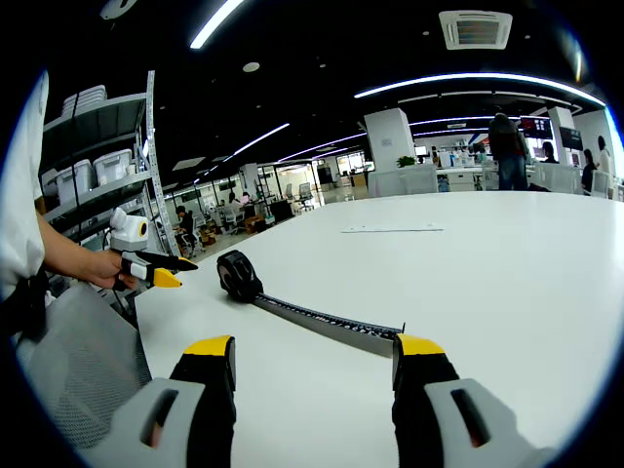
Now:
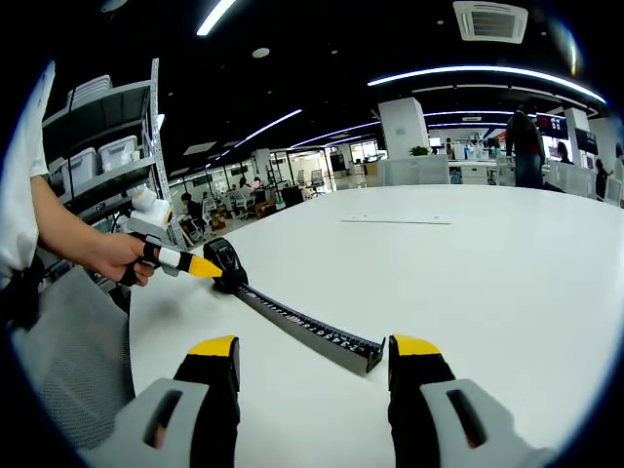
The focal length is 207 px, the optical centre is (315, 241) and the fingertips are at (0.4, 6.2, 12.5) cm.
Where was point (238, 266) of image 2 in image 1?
[253, 277]
